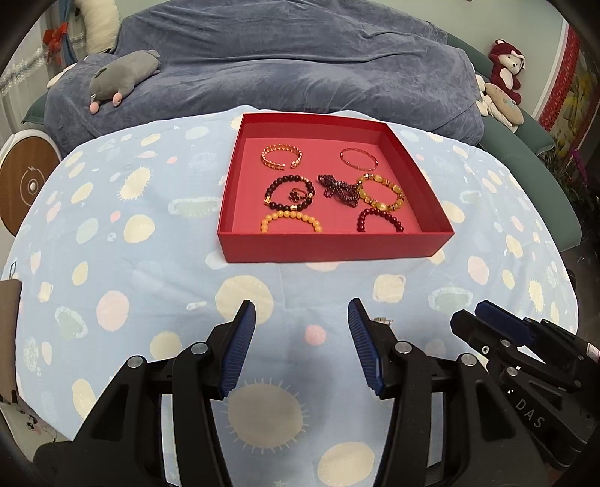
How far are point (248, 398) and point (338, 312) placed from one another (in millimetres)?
111

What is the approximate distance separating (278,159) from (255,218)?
0.117 meters

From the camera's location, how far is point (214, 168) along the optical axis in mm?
302

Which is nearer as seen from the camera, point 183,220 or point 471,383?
point 471,383

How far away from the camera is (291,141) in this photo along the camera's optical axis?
1.157 ft

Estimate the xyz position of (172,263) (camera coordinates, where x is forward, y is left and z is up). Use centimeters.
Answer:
(21.4, 13.3, -2.1)

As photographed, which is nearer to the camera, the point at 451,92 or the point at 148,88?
the point at 148,88

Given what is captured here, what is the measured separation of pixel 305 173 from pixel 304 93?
2.019ft

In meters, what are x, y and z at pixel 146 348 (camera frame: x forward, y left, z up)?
(0.162, 0.142, -0.098)

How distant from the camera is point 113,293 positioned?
0.601 ft

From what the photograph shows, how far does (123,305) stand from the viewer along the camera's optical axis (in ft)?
0.588

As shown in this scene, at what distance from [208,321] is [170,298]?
0.046m

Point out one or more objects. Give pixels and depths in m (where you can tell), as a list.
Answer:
- garnet strand [339, 189]
- thin rose bangle [358, 159]
- yellow bead bracelet [291, 221]
- gold cuff [282, 157]: 0.325 m
- red bead bracelet [379, 221]
- amber bracelet [381, 191]

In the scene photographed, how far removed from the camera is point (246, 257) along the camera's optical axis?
0.704ft

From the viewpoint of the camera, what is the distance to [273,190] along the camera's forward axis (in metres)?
0.280

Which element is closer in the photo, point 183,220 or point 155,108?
point 183,220

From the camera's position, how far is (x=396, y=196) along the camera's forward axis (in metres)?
0.303

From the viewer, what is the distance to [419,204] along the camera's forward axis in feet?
0.899
